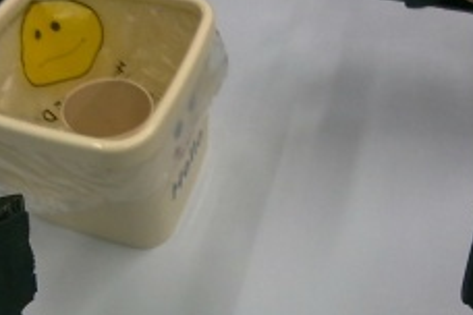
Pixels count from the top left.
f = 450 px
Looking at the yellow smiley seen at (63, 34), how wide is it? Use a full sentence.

Edge to edge, the yellow smiley seen at (63, 34) spans 64 mm.

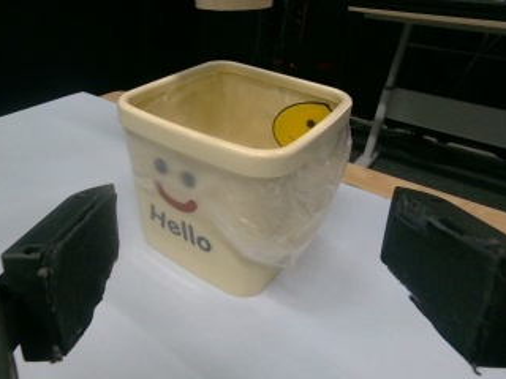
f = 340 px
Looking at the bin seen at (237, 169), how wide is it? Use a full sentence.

Edge to edge, the bin seen at (237, 169) spans 165 mm.

